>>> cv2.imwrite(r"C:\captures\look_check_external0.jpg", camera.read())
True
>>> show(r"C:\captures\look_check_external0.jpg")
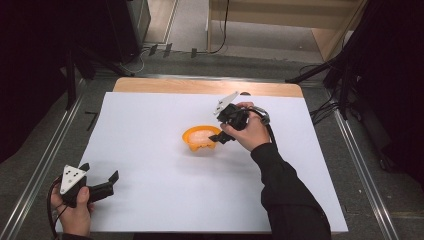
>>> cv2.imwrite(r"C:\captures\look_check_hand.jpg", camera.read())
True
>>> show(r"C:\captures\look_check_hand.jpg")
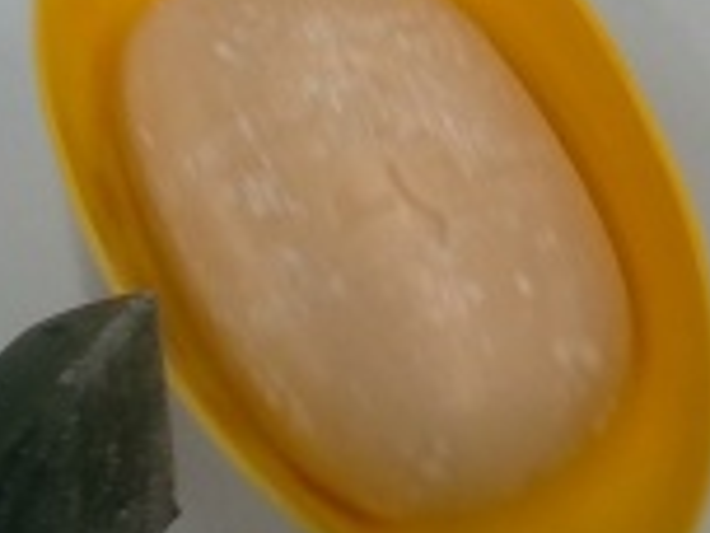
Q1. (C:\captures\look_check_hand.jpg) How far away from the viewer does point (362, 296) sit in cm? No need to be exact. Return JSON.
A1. {"value_cm": 14}

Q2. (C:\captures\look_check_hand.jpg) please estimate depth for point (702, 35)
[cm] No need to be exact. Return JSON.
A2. {"value_cm": 19}

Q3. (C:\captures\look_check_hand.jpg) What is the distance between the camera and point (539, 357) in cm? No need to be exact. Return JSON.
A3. {"value_cm": 14}

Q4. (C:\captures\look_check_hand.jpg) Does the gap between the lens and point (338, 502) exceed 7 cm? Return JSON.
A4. {"value": true}

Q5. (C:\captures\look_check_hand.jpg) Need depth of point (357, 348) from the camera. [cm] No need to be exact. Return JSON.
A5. {"value_cm": 14}

